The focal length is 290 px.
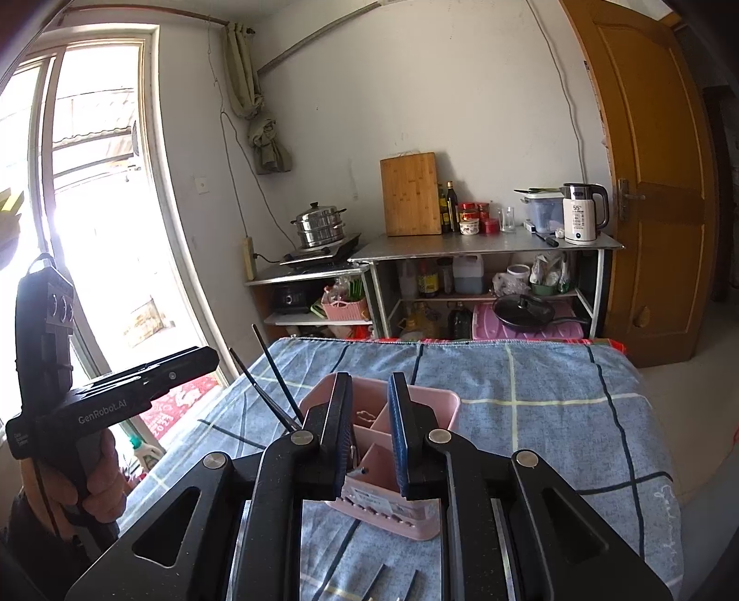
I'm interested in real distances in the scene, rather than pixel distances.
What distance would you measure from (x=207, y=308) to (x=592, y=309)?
1.85 meters

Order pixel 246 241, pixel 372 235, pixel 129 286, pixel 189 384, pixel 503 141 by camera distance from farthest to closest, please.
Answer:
pixel 129 286 > pixel 189 384 > pixel 372 235 > pixel 246 241 > pixel 503 141

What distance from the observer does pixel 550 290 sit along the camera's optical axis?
1229 millimetres

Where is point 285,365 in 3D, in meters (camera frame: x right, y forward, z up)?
(-0.180, 0.583, -0.139)

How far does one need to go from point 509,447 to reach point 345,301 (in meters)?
1.12

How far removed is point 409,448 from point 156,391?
0.481 ft

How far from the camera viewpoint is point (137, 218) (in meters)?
2.43

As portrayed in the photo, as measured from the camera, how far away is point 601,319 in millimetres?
1001

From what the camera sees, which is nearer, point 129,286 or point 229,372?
point 229,372

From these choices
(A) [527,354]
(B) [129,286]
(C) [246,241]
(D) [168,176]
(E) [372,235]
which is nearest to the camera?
(A) [527,354]

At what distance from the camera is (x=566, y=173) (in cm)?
111.4

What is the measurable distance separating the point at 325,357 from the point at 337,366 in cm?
4.5

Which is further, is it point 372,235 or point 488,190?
point 372,235

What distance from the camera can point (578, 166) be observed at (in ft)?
3.51

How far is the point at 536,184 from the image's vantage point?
3.953 feet

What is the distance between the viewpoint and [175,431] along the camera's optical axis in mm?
1276

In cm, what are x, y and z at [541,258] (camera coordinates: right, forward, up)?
(80.1, 115.2, 20.2)

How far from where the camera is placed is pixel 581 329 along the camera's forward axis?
1.03m

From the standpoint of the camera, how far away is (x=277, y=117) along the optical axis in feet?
4.89

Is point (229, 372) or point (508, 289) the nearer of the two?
point (508, 289)

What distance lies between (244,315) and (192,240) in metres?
0.51

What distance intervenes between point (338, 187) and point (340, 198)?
6.6 cm

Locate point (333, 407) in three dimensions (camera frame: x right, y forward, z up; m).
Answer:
(-0.012, 0.094, -0.037)
